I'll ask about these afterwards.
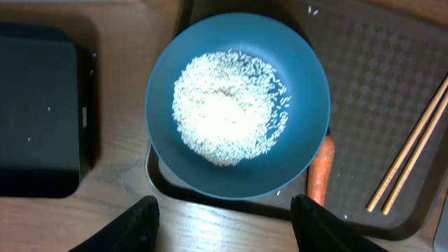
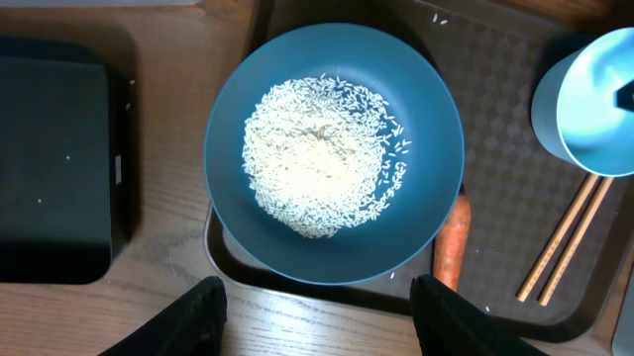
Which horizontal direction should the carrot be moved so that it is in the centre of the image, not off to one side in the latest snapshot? left
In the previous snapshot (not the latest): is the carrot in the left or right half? right
